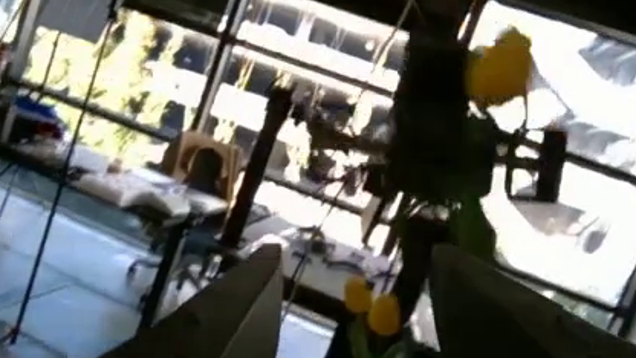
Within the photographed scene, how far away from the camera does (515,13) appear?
127.46 inches

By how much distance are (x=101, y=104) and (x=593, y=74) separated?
11.371 feet

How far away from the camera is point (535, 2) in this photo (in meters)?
3.109

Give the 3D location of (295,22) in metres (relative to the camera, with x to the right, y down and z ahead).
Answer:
(-0.155, -1.087, 3.434)

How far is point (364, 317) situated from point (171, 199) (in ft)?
5.696

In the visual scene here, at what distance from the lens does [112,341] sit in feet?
8.092

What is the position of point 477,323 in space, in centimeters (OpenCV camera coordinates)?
(2.9, 2.6, 9.0)

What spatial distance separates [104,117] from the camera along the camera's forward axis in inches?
145.01

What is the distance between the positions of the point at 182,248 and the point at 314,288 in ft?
4.910

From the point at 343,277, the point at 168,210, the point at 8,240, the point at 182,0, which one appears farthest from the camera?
the point at 182,0

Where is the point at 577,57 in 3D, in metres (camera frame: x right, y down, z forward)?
(1.709, -0.802, 3.250)

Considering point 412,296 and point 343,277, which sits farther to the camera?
point 343,277

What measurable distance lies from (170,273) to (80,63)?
6.709ft

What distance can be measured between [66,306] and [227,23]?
209.6cm

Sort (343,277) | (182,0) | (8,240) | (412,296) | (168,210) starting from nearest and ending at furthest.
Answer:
1. (412,296)
2. (343,277)
3. (168,210)
4. (8,240)
5. (182,0)

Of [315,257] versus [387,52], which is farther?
[387,52]

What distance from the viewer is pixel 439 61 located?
13.85 inches

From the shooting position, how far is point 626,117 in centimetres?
323.8

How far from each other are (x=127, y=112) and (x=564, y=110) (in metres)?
3.083

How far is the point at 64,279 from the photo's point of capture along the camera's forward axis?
9.581 ft

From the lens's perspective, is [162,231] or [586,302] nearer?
[162,231]

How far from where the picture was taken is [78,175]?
2.131m

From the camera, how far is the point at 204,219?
2458mm
